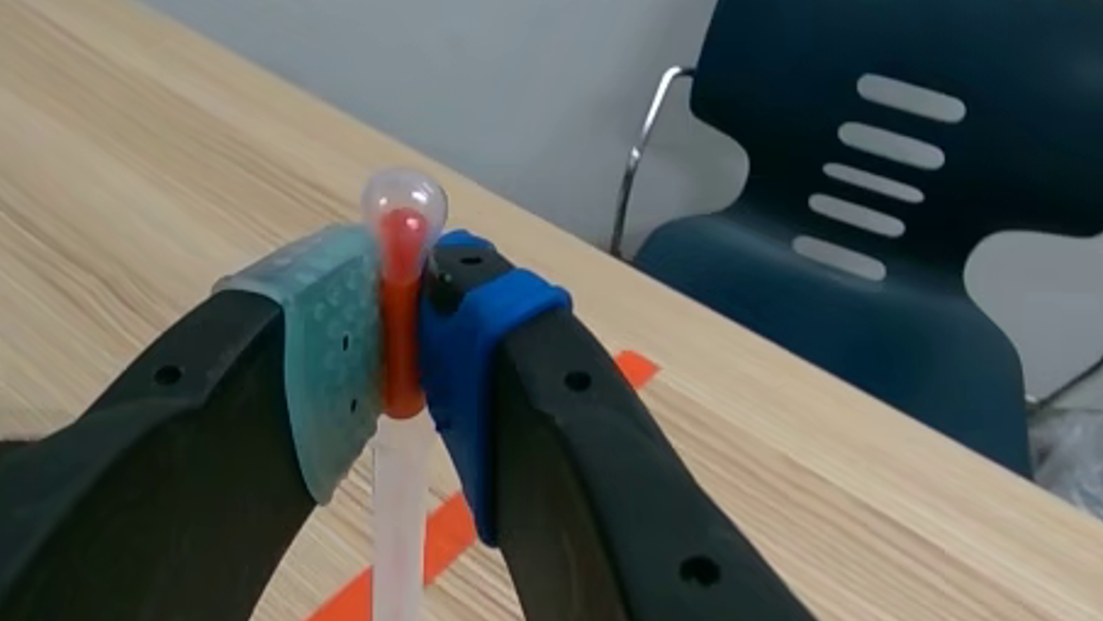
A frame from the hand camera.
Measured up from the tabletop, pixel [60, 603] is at 23.0 cm.
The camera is 29.1 cm above the tabletop.
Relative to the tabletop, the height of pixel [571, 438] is 23.6 cm.
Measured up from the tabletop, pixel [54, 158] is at 0.0 cm.
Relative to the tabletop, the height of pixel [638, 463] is 23.7 cm.
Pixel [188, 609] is 21.5 cm above the tabletop.
